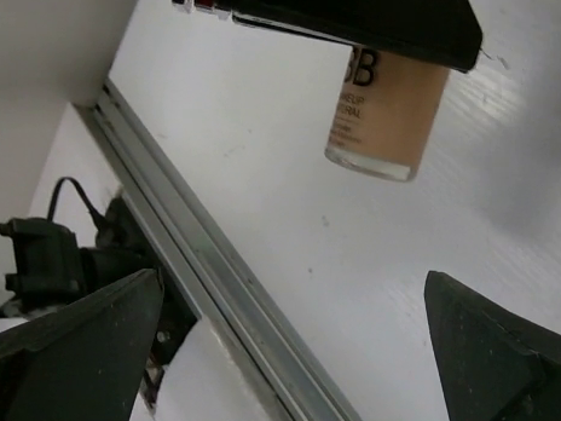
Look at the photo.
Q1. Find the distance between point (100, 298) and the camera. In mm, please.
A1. 119

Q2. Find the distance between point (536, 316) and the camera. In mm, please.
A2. 250

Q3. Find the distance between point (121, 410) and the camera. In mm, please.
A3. 122

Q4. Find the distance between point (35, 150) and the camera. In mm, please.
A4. 679

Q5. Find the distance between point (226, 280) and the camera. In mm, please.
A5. 437

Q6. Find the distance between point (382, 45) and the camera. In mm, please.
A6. 143

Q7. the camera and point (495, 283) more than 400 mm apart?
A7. No

